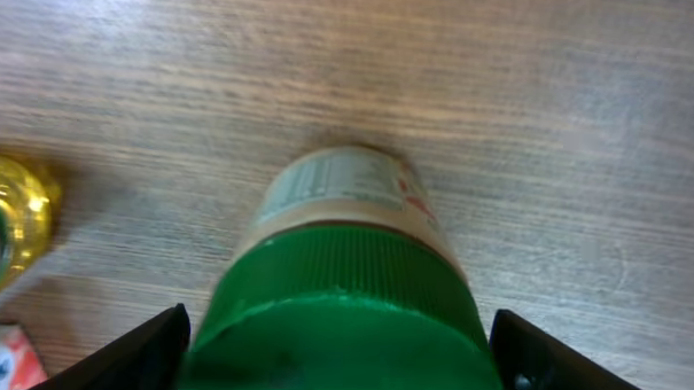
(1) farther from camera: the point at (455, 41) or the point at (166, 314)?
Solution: point at (455, 41)
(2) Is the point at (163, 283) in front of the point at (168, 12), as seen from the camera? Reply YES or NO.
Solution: NO.
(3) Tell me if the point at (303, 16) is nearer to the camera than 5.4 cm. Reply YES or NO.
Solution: NO.
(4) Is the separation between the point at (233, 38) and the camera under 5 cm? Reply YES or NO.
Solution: NO.
